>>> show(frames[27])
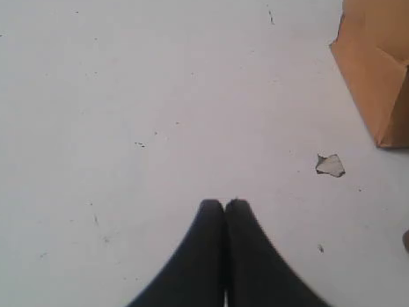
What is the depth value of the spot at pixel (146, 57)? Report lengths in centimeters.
~40.7 centimeters
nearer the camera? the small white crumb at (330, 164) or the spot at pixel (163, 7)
the small white crumb at (330, 164)
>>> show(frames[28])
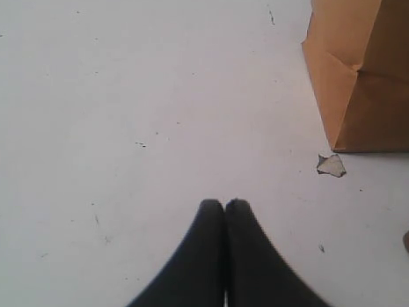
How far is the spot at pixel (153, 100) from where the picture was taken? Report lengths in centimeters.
~36.4 centimeters
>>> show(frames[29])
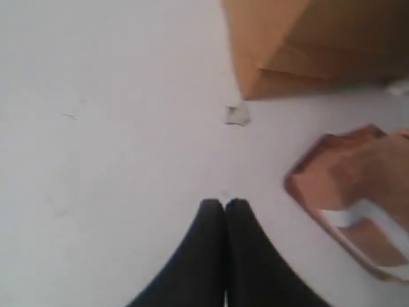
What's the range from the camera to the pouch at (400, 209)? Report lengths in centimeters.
~23.6 centimeters
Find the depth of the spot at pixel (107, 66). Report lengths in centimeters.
~37.8 centimeters
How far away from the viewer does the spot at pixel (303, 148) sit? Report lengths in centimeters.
~37.6 centimeters
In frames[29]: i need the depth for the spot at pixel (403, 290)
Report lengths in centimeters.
~36.4 centimeters
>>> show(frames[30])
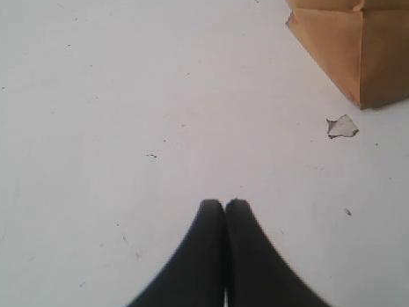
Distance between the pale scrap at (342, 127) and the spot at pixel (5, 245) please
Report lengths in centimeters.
~24.2 centimeters
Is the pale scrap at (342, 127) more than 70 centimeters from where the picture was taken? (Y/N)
N
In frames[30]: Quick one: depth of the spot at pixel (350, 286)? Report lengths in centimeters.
~22.8 centimeters
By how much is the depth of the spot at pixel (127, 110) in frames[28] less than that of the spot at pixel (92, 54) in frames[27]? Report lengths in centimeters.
5.4 centimeters
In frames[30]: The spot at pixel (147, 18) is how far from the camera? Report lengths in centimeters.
~46.7 centimeters
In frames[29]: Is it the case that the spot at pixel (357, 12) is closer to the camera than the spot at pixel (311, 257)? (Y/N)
Y
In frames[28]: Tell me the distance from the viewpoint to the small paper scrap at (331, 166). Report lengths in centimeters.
~31.2 centimeters
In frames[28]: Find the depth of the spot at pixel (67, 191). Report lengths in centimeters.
~29.6 centimeters
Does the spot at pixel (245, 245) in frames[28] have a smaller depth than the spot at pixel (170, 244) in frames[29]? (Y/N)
Y
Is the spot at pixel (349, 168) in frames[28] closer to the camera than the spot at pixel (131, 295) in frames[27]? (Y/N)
N
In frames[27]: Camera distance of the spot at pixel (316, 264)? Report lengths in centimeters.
~25.9 centimeters
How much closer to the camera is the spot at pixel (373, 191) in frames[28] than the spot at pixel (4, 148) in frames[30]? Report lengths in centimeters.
7.7 centimeters
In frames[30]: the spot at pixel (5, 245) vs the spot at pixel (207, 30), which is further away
the spot at pixel (207, 30)
